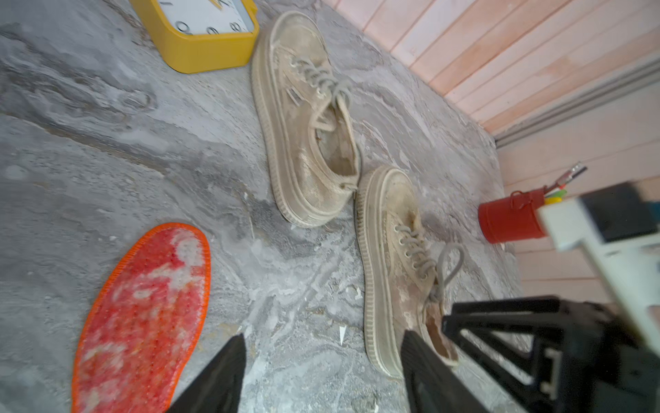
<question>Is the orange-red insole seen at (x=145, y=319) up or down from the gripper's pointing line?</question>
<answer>down</answer>
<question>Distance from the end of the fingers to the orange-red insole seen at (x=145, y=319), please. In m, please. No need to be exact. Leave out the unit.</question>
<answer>0.16</answer>
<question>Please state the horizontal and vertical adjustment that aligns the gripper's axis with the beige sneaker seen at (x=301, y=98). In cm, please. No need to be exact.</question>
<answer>left by 2, then up by 8</answer>
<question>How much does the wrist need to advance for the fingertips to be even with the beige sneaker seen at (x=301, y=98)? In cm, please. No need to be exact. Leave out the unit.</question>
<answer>19</answer>
